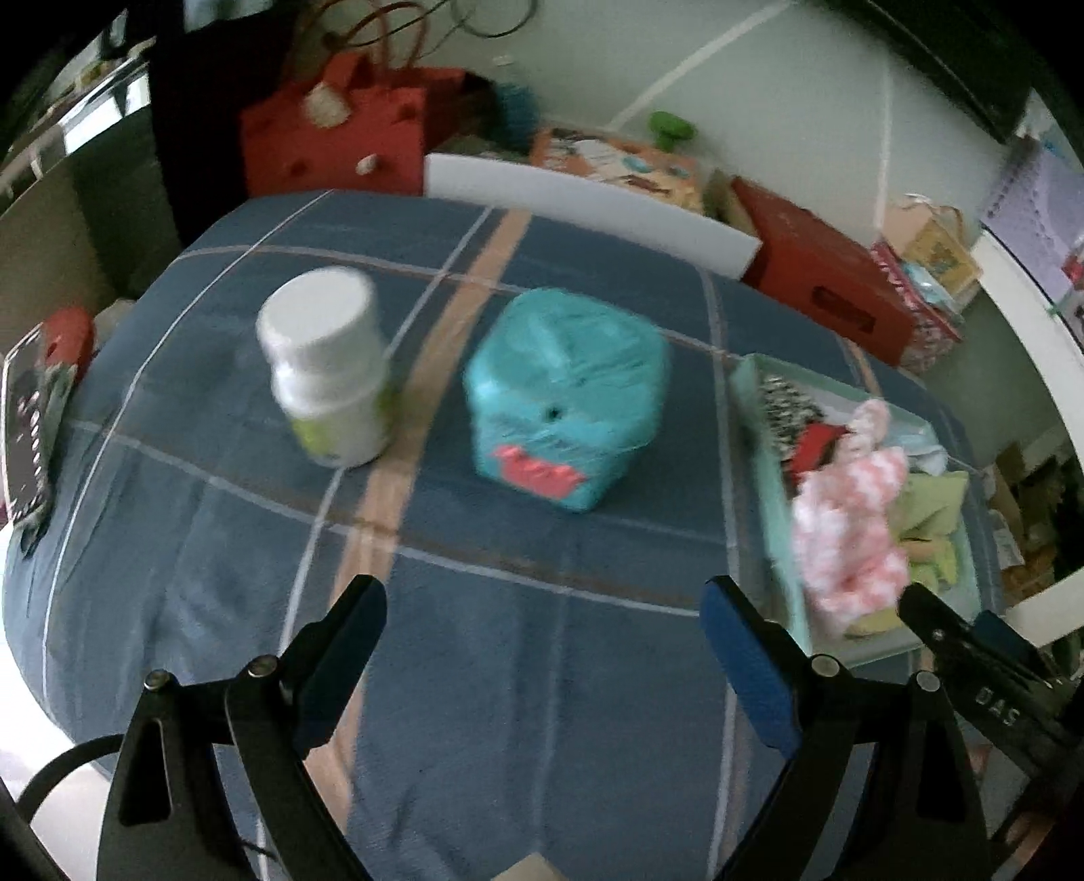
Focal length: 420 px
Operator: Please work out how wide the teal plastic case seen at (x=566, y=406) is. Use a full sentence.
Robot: Edge to edge, the teal plastic case seen at (x=566, y=406) spans 82 millimetres.
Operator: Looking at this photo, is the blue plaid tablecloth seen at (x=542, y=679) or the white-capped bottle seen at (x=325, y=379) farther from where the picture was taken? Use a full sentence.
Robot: Of the blue plaid tablecloth seen at (x=542, y=679) and the white-capped bottle seen at (x=325, y=379), the more distant from the viewpoint is the blue plaid tablecloth.
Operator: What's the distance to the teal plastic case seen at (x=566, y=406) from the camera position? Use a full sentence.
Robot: The z-distance from the camera to the teal plastic case seen at (x=566, y=406) is 157 millimetres.
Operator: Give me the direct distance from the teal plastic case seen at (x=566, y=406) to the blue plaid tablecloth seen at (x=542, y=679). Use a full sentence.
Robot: Measured point to point, the teal plastic case seen at (x=566, y=406) and the blue plaid tablecloth seen at (x=542, y=679) are 125 millimetres apart.
